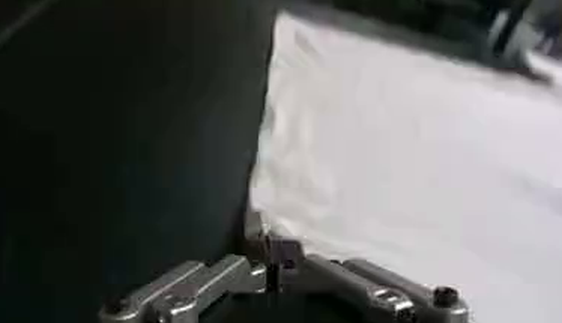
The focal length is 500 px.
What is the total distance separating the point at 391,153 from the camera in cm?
43.2

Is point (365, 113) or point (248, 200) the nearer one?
point (248, 200)

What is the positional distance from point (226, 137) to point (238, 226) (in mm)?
95

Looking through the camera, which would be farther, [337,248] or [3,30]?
[3,30]

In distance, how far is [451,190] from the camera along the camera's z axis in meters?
0.413

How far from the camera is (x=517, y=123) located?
0.534 m

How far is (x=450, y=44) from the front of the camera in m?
0.686

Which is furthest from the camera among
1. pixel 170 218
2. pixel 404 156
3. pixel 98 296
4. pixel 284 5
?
pixel 284 5

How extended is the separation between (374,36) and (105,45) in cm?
34.6

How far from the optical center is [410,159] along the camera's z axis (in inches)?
17.03

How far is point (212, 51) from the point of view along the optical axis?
50.4cm

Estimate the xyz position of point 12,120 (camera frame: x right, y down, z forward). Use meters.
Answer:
(-0.194, -0.029, 0.342)

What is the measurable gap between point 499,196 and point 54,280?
1.118 feet

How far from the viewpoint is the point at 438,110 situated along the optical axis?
518 millimetres

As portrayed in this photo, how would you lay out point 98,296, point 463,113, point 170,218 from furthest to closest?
point 463,113, point 170,218, point 98,296

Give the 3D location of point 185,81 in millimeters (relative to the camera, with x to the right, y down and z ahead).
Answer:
(-88, -73, 446)

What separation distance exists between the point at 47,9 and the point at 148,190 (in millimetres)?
286

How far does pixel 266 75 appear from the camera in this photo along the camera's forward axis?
0.490m

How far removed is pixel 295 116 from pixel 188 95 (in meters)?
0.096

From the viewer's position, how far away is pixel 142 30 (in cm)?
50.2

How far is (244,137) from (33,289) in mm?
200

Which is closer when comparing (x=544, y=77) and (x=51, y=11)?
(x=51, y=11)

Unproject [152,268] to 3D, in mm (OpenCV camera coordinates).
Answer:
(-73, 60, 278)
